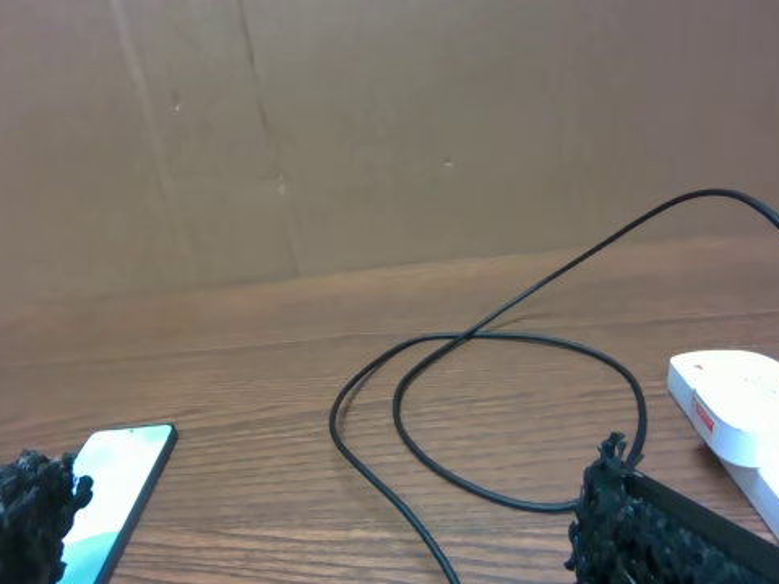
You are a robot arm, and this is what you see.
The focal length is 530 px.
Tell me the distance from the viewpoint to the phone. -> Around 39.7 cm
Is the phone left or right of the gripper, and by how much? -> Left by 15.7 cm
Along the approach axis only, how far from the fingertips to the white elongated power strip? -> Around 13.4 cm
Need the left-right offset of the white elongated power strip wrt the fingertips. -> Right by 21.9 cm
